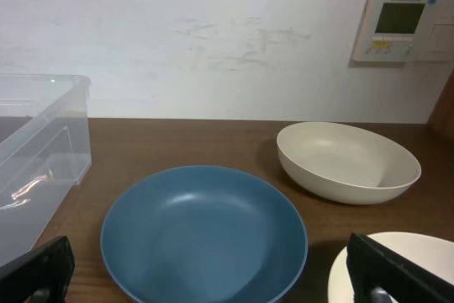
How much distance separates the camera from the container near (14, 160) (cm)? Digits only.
24.8
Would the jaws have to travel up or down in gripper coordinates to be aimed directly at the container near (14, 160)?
down
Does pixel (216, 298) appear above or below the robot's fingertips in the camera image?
below
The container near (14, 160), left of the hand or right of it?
left
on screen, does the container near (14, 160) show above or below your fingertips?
above
